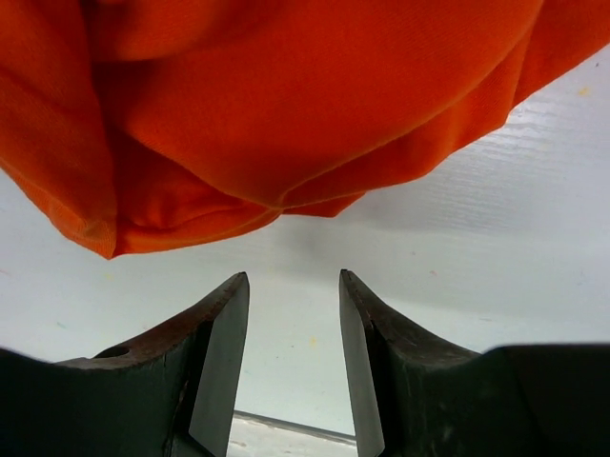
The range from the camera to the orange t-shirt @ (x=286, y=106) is 8.1 cm.
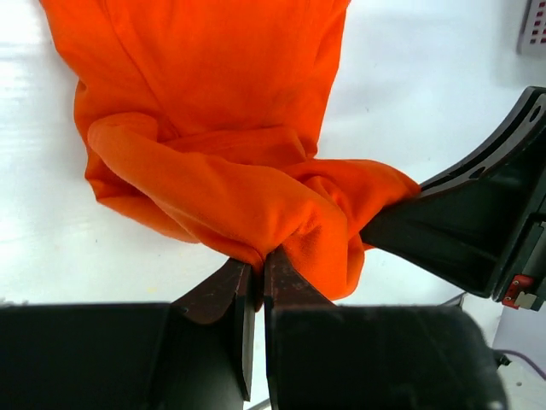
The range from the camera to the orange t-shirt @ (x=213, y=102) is 24.4 cm.
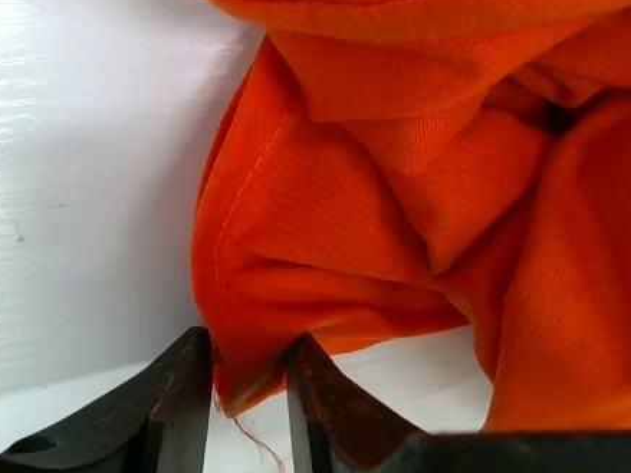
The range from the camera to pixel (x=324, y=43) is 9.7 cm.
